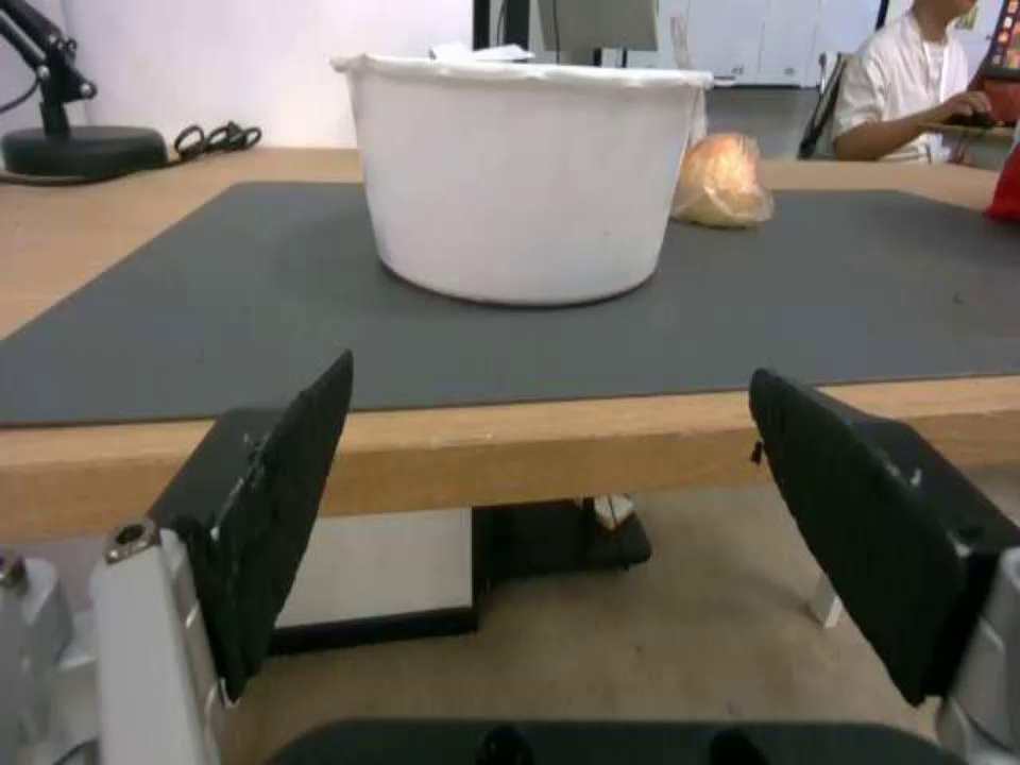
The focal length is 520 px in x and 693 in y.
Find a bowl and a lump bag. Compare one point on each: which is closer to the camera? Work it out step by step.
Bowl: at (517, 170), depth ~ 26.1 cm
Lump bag: at (719, 180), depth ~ 44.0 cm
Depths: 26.1 < 44.0
Closer: bowl
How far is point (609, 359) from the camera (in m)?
0.258
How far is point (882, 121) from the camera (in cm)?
181.3
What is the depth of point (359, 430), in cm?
20.7
